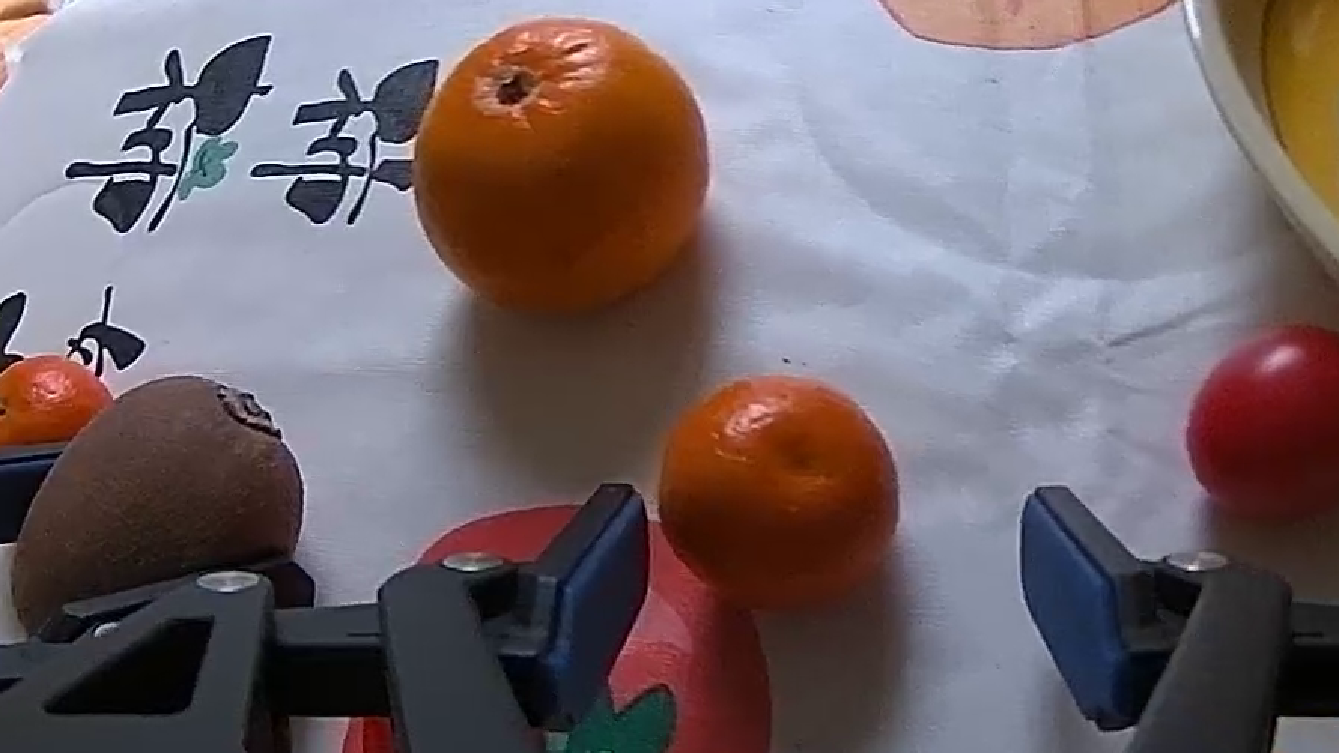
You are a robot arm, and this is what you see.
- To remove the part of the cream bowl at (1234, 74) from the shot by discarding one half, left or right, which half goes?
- Right
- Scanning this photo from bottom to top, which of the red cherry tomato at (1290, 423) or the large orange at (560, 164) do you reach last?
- The large orange
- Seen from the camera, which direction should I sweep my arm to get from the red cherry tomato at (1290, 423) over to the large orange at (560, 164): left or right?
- Left
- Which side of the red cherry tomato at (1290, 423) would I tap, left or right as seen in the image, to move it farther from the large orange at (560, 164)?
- Left
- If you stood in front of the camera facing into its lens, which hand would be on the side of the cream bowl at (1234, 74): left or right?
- Left
